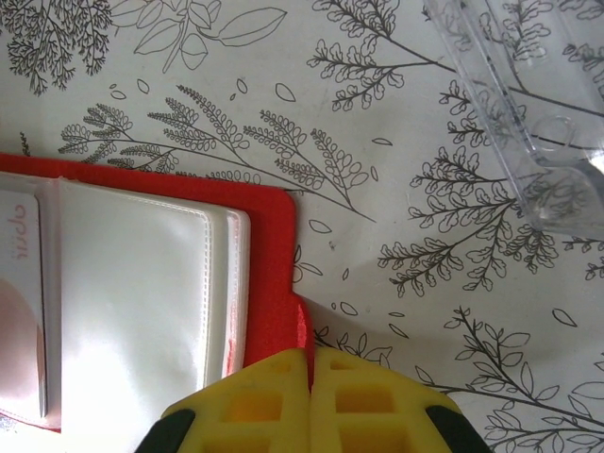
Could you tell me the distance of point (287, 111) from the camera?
9.9cm

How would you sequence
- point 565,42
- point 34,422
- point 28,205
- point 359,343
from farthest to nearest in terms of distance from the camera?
1. point 34,422
2. point 28,205
3. point 359,343
4. point 565,42

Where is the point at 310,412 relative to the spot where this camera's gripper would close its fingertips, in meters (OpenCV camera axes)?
(0.000, -0.003, -0.030)

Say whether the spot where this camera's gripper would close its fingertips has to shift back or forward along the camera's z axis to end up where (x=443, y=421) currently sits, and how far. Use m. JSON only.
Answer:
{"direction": "back", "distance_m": 0.034}

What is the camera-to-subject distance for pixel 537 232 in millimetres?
83

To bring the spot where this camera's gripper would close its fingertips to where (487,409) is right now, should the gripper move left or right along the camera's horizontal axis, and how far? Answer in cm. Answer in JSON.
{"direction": "right", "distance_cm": 4.5}

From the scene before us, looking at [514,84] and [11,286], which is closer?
[514,84]

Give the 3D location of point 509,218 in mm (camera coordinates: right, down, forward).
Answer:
(47, -2, 84)

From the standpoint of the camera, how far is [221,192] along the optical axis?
0.11 m

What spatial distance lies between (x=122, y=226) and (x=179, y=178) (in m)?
0.02

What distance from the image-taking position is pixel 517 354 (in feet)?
0.29

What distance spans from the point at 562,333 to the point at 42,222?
0.15 metres

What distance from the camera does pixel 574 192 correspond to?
0.260ft

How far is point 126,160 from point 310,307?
7.5 cm

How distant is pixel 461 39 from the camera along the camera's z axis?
0.271 feet

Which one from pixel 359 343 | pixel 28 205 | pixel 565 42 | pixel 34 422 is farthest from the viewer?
pixel 34 422

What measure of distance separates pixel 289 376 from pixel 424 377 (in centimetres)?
4.1

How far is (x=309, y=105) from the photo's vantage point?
3.80 inches

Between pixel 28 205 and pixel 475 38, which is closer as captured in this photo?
pixel 475 38

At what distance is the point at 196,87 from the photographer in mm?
107

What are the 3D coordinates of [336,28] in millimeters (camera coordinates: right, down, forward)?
(8, -49, 92)

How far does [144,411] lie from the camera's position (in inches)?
4.68

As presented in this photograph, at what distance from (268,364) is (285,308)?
0.082 feet

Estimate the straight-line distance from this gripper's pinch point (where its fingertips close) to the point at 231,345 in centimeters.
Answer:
2.6

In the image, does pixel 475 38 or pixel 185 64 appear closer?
pixel 475 38

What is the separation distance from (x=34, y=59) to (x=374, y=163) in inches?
4.88

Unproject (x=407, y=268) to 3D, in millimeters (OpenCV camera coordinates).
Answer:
(26, 11, 93)
